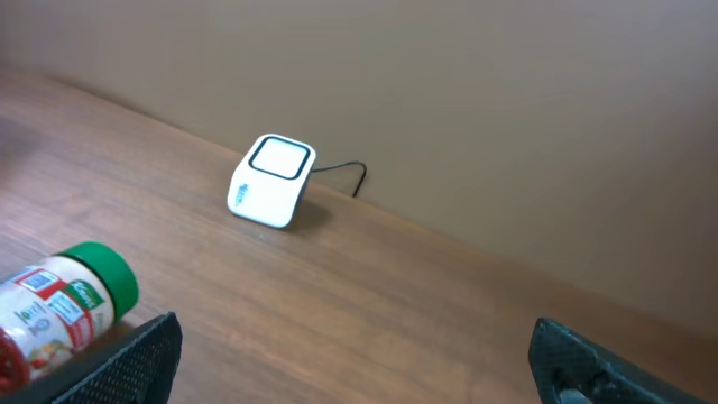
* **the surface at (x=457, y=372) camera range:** 35.8 centimetres
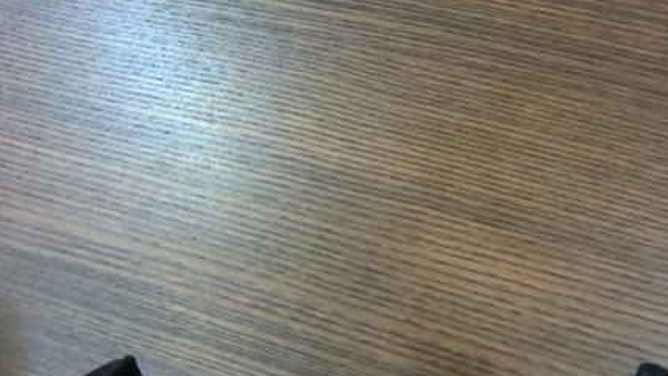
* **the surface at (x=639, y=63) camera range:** 15.8 centimetres
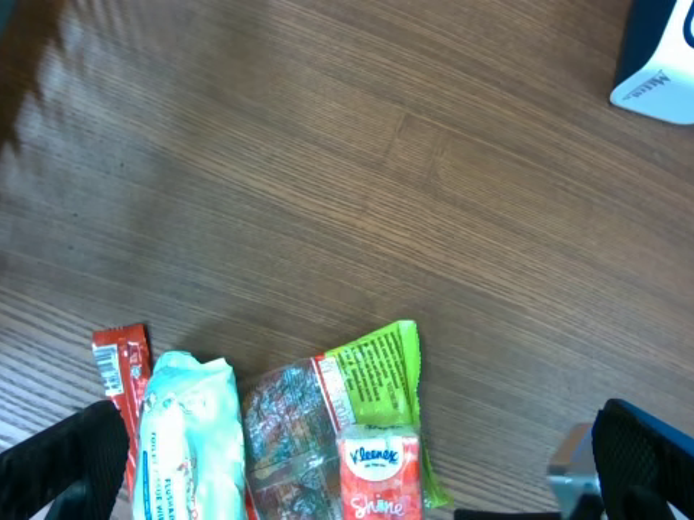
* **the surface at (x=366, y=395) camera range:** 31.3 centimetres
